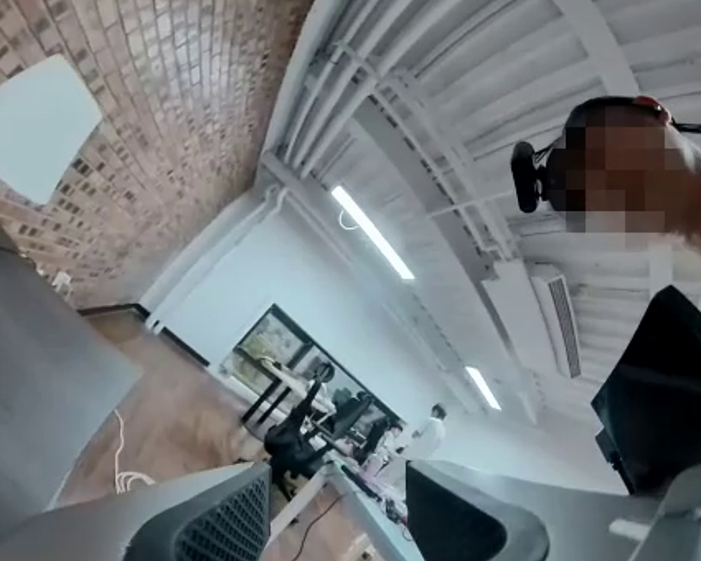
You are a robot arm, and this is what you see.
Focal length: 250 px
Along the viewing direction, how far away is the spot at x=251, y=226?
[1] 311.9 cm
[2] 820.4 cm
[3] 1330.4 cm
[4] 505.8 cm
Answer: [1] 311.9 cm
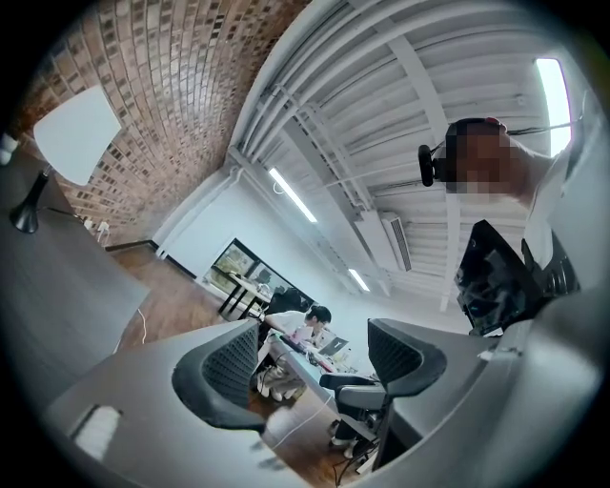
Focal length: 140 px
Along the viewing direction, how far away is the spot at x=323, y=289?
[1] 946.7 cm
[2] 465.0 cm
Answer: [2] 465.0 cm
